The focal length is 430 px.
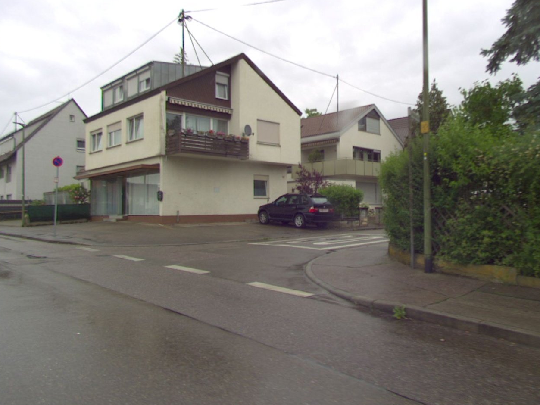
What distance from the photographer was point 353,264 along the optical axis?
22.9m

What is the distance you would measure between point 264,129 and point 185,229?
782cm

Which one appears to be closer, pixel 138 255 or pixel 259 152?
pixel 138 255

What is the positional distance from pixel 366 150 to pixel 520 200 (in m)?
28.8

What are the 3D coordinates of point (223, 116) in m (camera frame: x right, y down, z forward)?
(-2.65, -4.80, 24.76)

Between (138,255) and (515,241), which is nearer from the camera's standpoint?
(515,241)

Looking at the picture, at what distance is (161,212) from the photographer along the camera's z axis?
22508mm

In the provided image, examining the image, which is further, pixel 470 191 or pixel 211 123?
pixel 211 123

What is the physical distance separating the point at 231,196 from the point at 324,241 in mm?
9421

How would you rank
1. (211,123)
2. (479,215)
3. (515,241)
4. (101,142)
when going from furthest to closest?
(101,142)
(211,123)
(479,215)
(515,241)

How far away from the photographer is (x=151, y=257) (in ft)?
41.6

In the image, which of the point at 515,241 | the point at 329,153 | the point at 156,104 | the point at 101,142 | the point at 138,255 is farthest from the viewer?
the point at 329,153

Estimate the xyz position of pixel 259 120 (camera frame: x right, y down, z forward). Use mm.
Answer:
(-571, -4687, 25381)

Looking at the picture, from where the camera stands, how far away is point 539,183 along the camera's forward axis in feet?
19.7

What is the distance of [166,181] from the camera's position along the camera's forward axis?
2269 centimetres

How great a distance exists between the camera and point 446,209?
7.44 m

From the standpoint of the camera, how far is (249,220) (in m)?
26.2

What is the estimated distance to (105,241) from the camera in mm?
16633

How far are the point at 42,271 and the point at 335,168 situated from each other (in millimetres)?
23706

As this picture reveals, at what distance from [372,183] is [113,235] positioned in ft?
71.0

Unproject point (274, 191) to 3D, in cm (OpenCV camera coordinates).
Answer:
(32, -67, 2742)

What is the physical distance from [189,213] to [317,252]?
12.2m

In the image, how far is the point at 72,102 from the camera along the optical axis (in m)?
47.8
